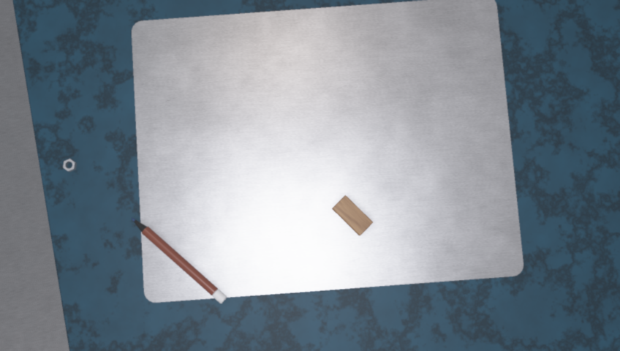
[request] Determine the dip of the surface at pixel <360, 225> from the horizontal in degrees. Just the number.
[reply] 0
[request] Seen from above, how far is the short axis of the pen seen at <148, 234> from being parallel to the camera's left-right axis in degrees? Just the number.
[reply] 47
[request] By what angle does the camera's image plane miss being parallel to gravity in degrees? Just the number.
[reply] 85
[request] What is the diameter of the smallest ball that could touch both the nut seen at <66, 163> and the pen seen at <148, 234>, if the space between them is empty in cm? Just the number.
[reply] 8.9
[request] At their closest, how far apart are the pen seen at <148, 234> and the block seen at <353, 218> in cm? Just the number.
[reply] 15.6
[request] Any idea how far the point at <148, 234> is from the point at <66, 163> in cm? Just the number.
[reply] 12.9
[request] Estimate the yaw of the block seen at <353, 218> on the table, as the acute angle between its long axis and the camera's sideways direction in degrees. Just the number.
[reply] 45
